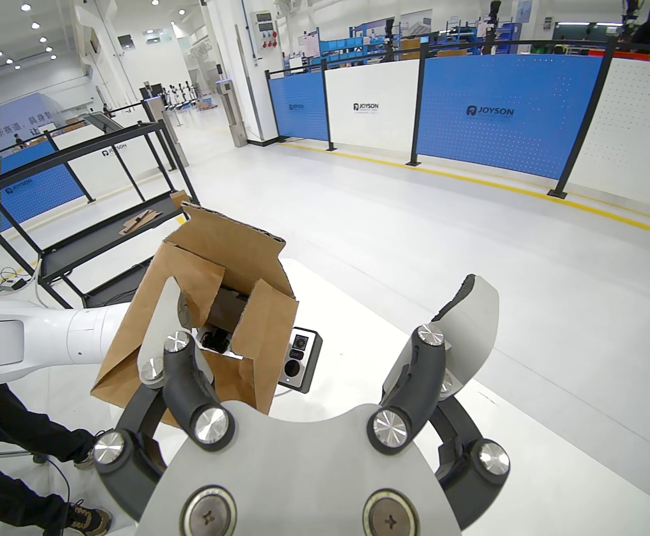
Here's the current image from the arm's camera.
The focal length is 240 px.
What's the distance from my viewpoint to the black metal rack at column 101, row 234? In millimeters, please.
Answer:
About 1183 mm
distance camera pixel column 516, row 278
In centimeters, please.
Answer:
About 133.0 cm
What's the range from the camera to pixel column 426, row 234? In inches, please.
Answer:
About 68.6 in
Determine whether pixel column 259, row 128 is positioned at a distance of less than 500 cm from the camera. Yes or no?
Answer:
Yes
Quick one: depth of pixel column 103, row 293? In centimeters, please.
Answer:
About 137.2 cm
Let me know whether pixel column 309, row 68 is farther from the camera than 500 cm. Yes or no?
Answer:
No
